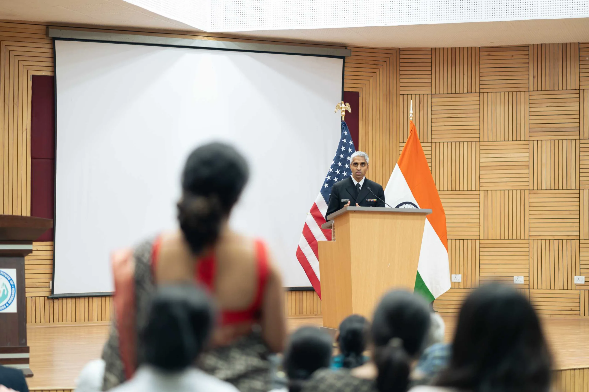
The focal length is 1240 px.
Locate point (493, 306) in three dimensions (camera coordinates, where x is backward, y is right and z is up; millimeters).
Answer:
(-2199, 352, -197)

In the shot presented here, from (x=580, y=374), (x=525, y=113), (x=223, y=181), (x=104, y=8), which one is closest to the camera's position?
(x=223, y=181)

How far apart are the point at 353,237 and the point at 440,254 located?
4.42 meters

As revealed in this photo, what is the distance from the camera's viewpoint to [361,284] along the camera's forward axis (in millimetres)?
8062

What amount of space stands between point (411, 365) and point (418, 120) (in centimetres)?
1291

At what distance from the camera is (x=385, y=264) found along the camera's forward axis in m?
8.23

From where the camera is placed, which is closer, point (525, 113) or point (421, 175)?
point (421, 175)

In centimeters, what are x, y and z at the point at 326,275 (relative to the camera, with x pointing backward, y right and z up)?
(-939, 24, -61)

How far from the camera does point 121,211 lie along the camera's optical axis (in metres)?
13.7

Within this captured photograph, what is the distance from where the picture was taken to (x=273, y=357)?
2.94m

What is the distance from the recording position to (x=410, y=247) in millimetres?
8383

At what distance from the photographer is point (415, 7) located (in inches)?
542

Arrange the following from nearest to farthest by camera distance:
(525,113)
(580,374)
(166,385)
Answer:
1. (166,385)
2. (580,374)
3. (525,113)

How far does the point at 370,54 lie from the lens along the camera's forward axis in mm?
15461

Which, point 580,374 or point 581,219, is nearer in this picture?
point 580,374

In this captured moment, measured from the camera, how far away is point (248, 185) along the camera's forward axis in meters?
2.90

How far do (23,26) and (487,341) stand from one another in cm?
1194

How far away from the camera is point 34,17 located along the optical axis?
1327 centimetres

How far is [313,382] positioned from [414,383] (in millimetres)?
252

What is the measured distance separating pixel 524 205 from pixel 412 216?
697 centimetres

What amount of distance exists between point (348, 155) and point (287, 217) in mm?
1782

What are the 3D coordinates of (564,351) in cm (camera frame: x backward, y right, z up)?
(-1000, 217, -126)

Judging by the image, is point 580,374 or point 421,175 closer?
point 580,374
